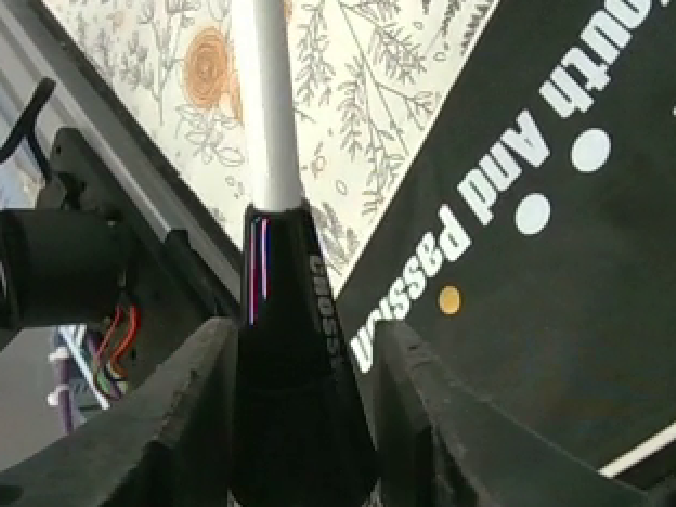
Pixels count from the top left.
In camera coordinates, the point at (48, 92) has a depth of 20 in.
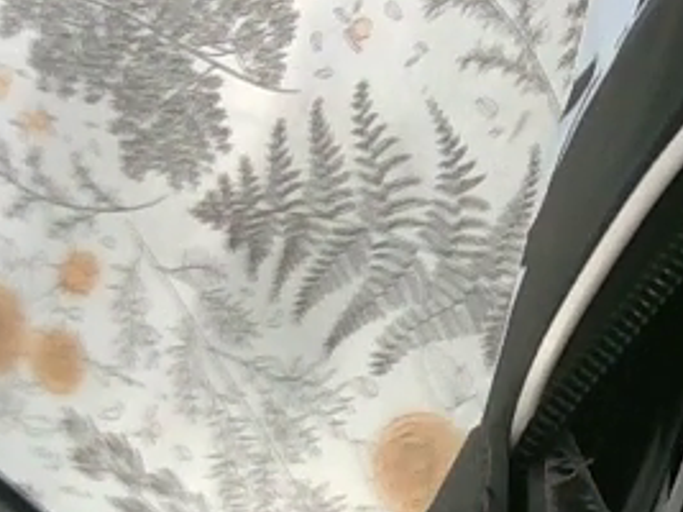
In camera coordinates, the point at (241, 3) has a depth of 16 in.
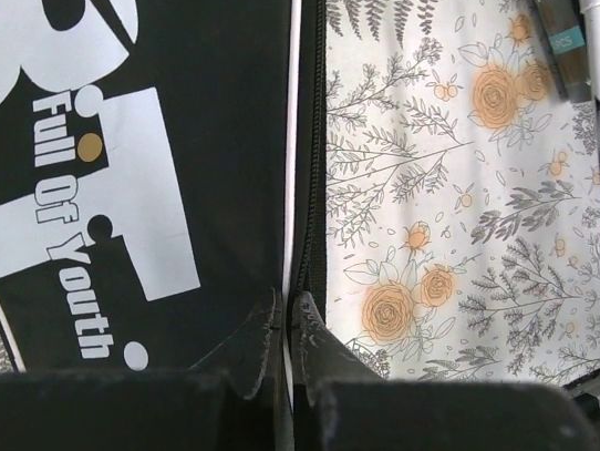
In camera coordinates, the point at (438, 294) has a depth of 12 in.
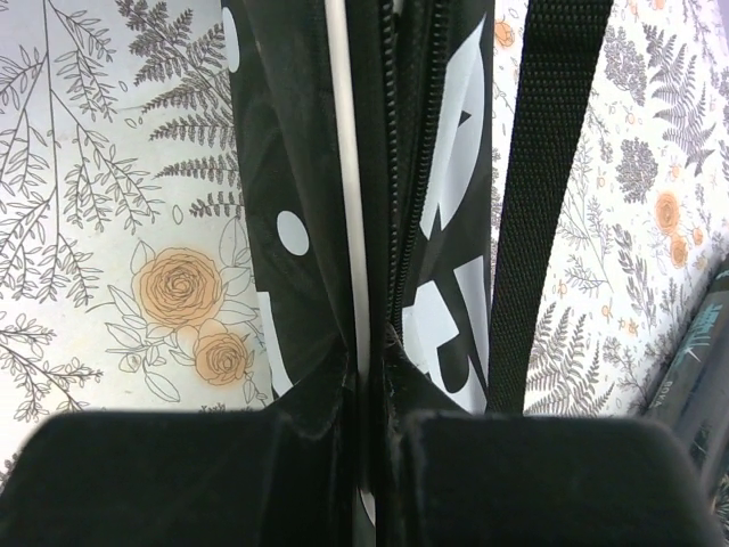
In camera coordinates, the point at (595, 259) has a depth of 14 in.
